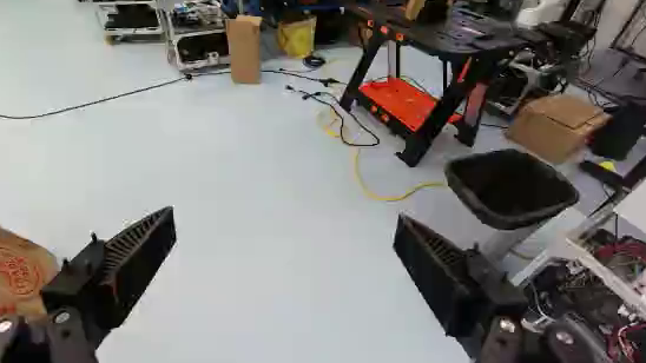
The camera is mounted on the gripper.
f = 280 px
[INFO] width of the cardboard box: 0.24 meters.
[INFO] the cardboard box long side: 0.49 meters.
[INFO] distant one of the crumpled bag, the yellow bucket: The yellow bucket.
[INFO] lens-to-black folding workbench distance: 1.30 meters.
